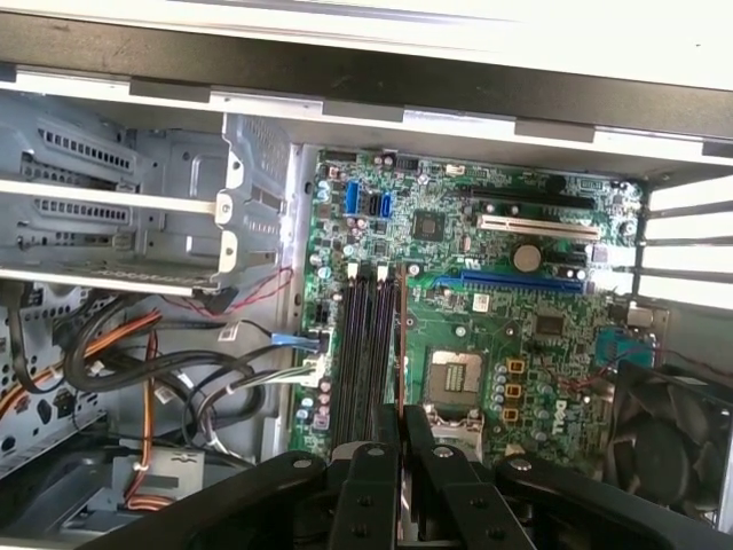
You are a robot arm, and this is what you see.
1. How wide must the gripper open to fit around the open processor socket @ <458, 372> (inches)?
1.6
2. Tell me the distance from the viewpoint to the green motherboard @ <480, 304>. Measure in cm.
33.9
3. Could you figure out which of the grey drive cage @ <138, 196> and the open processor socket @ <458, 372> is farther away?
open processor socket
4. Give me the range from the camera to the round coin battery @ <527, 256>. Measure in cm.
33.1
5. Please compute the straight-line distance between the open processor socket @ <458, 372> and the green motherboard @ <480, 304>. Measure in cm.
5.5
